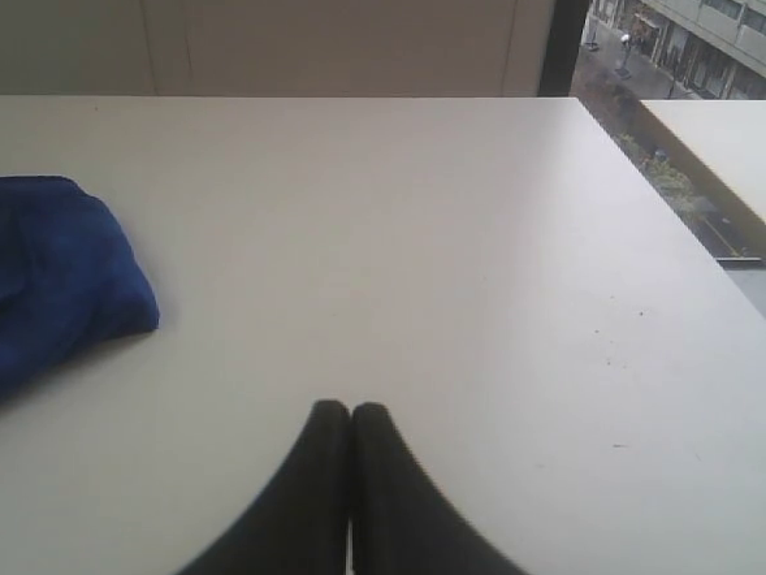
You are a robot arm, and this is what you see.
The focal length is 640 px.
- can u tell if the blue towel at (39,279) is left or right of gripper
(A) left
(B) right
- (A) left
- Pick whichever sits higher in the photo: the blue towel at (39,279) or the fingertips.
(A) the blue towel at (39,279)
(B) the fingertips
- (A) the blue towel at (39,279)
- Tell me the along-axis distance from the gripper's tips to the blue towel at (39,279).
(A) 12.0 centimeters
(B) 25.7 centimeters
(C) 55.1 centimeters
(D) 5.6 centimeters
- (B) 25.7 centimeters
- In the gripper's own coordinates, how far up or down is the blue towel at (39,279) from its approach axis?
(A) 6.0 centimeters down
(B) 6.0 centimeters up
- (A) 6.0 centimeters down
